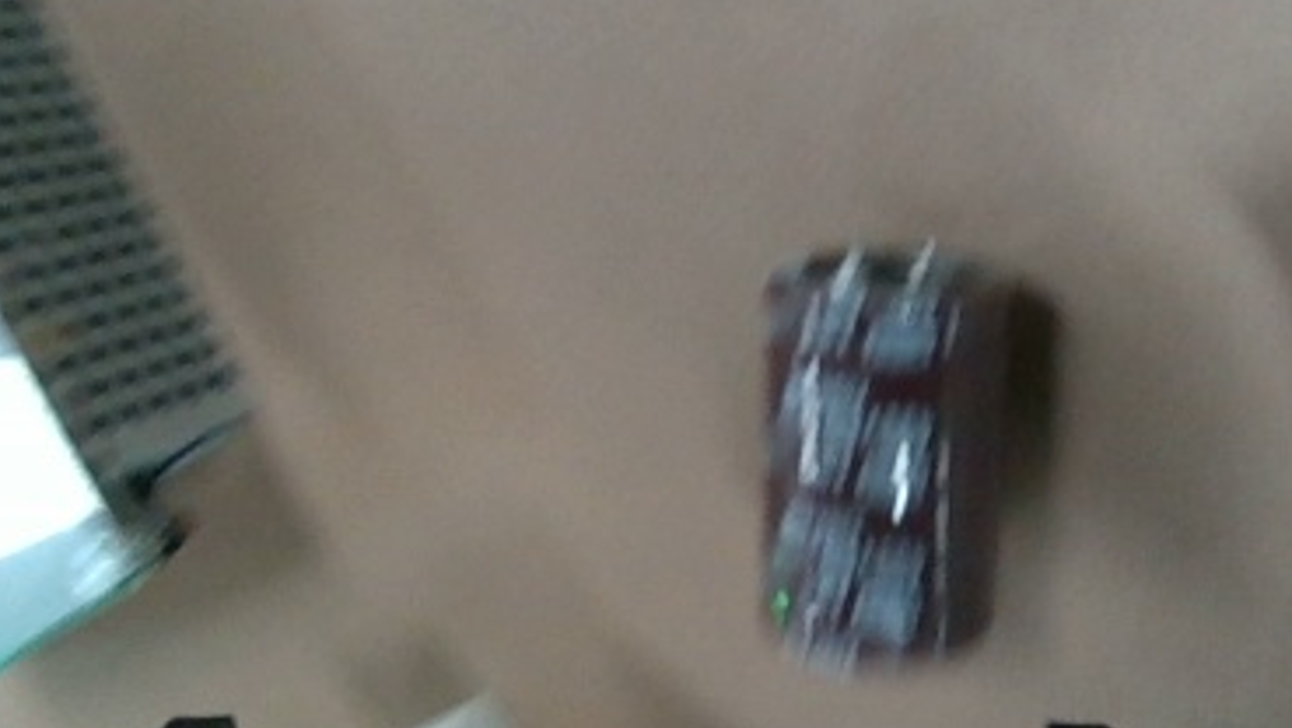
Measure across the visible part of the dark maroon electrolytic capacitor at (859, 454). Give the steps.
Actual span ~ 2.9 cm
Endpoints: (766, 450), (1004, 462)
Apparent span = sqrt((1004 - 766)**2 + (462 - 450)**2) = 238 px
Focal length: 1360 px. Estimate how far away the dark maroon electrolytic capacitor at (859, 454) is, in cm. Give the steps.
Distance from the camera = focal length * actual span / apparent span = 1360 * 2.9 / 238 = 16.6 cm
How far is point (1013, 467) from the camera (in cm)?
18.1
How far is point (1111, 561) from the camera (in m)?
0.178
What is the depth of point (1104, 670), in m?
0.182
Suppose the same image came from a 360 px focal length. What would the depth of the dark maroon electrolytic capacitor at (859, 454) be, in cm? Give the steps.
Distance from the camera = focal length * actual span / apparent span = 360 * 2.9 / 238 = 4.4 cm
